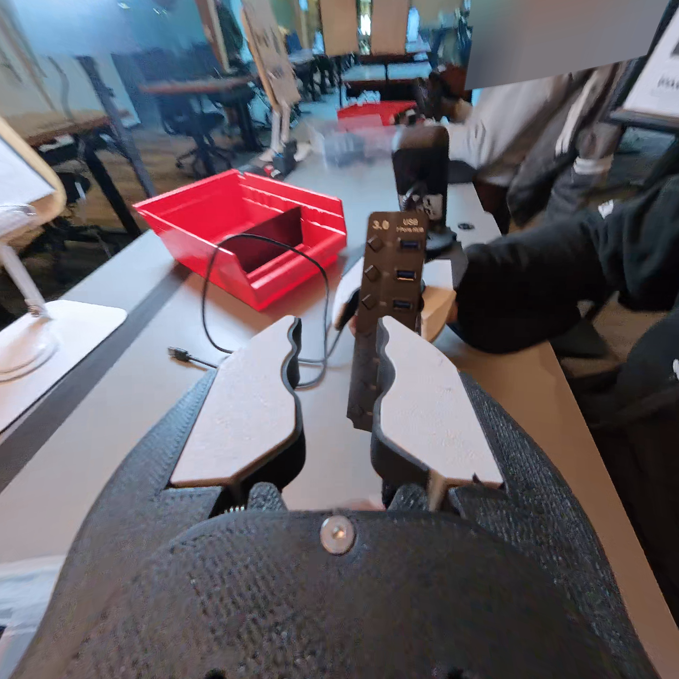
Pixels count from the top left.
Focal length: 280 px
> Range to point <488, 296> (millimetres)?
380 mm
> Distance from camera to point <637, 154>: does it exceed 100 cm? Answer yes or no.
yes
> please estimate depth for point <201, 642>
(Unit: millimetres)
39 mm
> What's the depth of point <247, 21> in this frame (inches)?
30.9 in
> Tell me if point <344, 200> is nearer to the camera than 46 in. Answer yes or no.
yes
